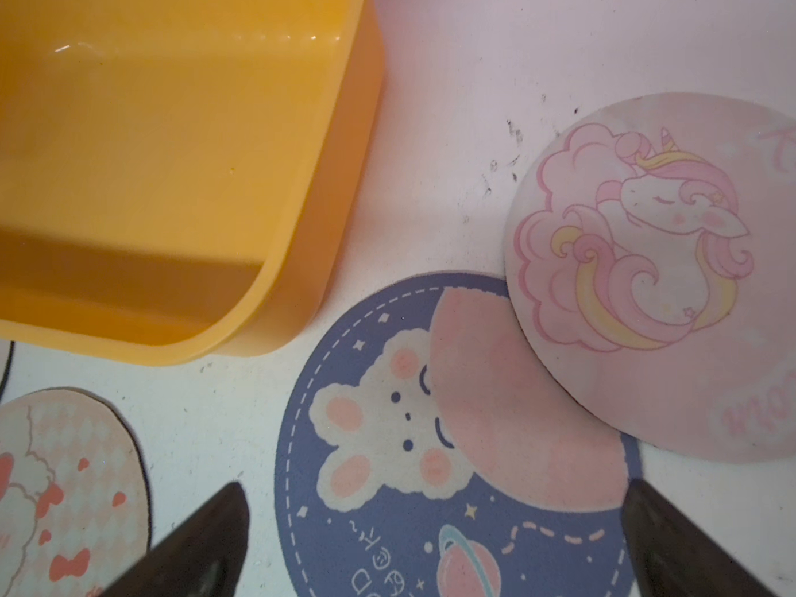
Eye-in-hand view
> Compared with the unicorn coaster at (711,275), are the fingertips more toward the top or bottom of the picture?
bottom
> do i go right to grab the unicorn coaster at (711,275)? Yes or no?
yes
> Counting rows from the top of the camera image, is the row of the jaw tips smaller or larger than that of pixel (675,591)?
smaller
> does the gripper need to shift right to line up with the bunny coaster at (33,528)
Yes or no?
no
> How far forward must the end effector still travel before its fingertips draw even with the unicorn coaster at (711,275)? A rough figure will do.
11 cm
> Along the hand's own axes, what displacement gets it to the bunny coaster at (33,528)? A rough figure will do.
23 cm to the left; 12 cm down; 7 cm forward
